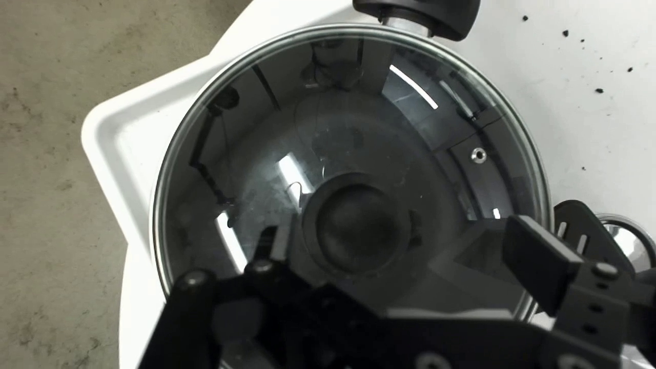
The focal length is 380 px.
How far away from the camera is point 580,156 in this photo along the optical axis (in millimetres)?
347

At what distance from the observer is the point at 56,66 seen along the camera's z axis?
1.039 m

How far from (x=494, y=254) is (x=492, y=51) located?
0.711 feet

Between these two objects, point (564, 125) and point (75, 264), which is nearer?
point (564, 125)

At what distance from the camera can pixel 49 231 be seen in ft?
3.325

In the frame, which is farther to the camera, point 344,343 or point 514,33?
point 514,33

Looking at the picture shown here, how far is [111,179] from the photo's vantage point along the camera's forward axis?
315 mm

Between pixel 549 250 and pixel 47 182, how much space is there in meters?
1.223

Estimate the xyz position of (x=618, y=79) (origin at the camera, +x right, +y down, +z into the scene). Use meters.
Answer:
(0.268, -0.098, 0.349)

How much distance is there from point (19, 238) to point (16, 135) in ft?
0.915

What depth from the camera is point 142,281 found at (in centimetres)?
33.4

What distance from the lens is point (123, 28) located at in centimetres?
104.5

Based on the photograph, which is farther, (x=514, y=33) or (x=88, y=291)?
(x=88, y=291)

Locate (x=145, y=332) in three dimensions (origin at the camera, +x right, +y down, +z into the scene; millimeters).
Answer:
(-164, 132, 337)

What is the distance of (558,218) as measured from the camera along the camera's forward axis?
0.310 metres

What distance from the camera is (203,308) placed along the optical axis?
96 mm

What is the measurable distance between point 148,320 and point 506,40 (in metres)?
0.414

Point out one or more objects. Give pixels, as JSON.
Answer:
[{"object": "round black knob", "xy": [359, 228]}, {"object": "glass lid", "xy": [348, 149]}, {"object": "small metal-ringed vent", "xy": [479, 155]}]
